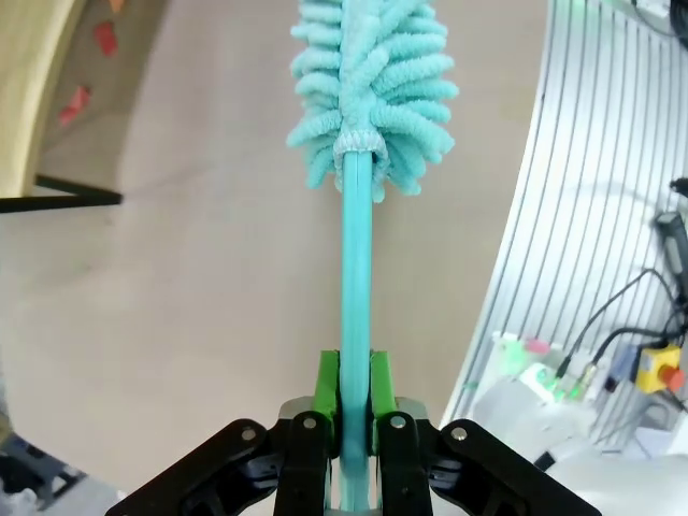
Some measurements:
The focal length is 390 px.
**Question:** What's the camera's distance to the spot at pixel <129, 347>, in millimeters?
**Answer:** 390

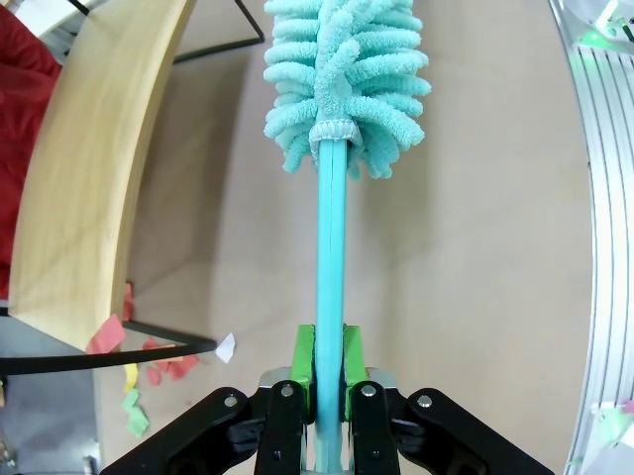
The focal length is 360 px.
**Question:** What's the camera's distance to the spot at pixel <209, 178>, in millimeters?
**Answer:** 423

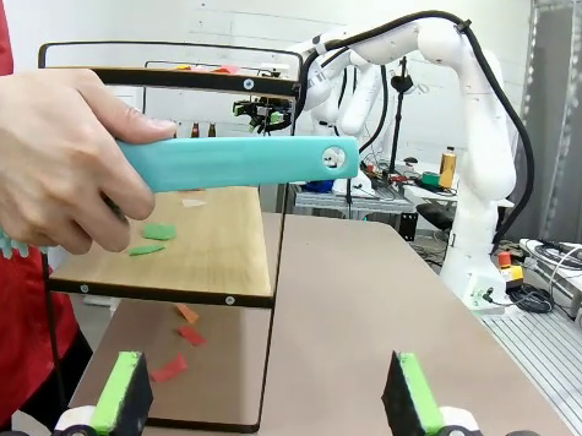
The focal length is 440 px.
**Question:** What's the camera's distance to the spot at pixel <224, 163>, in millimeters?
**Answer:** 255

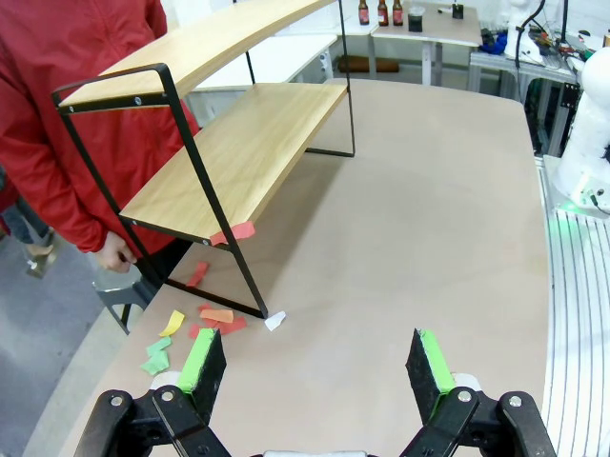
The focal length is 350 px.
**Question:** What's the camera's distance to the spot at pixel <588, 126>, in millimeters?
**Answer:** 585

